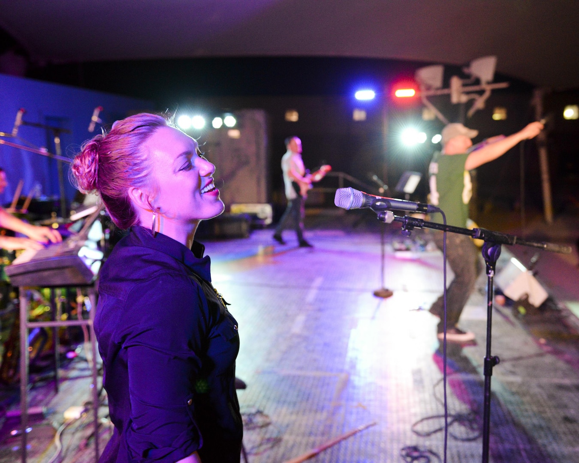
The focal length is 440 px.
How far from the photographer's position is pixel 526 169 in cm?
1399

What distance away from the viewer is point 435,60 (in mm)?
10031

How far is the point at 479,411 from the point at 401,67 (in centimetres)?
1069

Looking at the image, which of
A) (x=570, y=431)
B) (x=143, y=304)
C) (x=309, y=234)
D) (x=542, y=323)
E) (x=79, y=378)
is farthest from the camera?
(x=309, y=234)

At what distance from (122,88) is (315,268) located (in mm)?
8038

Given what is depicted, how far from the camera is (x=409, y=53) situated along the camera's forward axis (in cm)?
960

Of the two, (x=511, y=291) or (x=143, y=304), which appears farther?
(x=511, y=291)

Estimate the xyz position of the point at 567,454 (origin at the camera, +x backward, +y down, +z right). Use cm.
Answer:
(-222, 112, 139)

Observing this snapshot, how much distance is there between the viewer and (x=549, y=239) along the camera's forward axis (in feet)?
27.3

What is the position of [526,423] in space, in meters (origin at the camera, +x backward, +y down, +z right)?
(-2.50, 1.08, 1.34)

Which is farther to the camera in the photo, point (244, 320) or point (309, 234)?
point (309, 234)

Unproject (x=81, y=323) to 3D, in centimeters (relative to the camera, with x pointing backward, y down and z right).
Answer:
(-236, 49, -110)

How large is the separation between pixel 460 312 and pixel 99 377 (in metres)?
2.88

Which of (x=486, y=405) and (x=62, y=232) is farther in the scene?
(x=62, y=232)

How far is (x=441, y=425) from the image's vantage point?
99.6 inches

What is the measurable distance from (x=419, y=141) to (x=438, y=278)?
4005 mm

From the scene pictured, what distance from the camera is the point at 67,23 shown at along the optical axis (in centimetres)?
742

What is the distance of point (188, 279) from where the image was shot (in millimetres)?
896

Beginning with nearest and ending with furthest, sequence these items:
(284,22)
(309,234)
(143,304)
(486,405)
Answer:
(143,304)
(486,405)
(284,22)
(309,234)

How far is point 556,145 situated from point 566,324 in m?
12.0

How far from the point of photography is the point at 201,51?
9.52 m

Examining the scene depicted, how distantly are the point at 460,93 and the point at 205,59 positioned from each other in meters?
6.43

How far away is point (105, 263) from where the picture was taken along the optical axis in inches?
40.2
